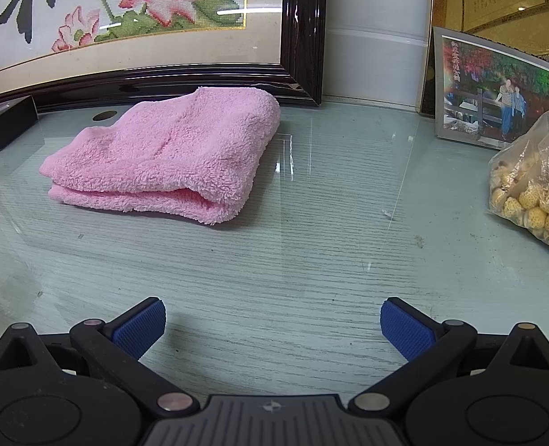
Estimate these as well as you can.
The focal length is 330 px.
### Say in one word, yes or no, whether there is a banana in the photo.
No

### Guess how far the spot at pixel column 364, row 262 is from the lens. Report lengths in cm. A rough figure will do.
19 cm

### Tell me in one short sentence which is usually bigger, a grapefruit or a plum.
A grapefruit is usually bigger than a plum.

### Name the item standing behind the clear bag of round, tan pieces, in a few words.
a photo of people outdoors

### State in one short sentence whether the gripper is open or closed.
The gripper is open.

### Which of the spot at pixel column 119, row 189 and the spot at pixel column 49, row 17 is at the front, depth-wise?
the spot at pixel column 119, row 189

